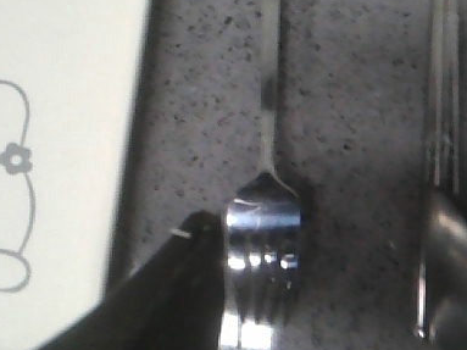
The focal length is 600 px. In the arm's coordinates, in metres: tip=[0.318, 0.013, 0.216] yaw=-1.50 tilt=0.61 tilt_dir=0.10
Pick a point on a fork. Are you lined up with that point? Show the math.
Fork: at (265, 211)
Spot straight below the gripper: (337, 247)
Gap right in the picture ≈ -0.023 m
Gap up in the picture ≈ 0.012 m
Picture right, in the arm's axes = (cos(yaw), sin(yaw)) = (cos(-1.50), sin(-1.50)) = (0.071, -0.997)
Picture up, in the arm's axes = (-sin(yaw), cos(yaw)) = (0.997, 0.071)
Move = gap right × picture right + gap up × picture up = -0.023 × (0.071, -0.997) + 0.012 × (0.997, 0.071) = (0.010, 0.024) m
Target = tip + move = (0.318, 0.013) + (0.010, 0.024) = (0.328, 0.037) m
Length of the move = √(0.010² + 0.024²) = 0.026 m
Lined up (within 0.02 m)? 0.026 ≥ 0.02, so no
